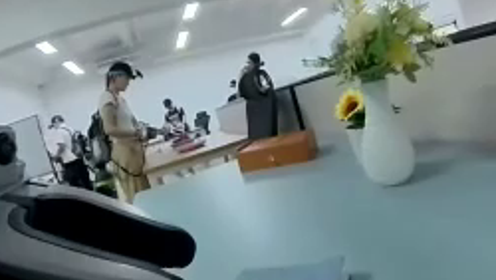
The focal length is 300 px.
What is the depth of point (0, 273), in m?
0.08
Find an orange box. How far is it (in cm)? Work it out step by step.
Position in the image: (296, 147)
Edges: (239, 159), (315, 144)
Span in the image = sqrt((315 - 239)^2 + (159 - 144)^2) = 77 px
Actual span: about 24.7 cm
Distance = focal length * actual span / span in the image = 300 * 24.7 / 77 = 96.2 cm
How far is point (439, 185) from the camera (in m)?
0.47
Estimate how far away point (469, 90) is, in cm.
58.5
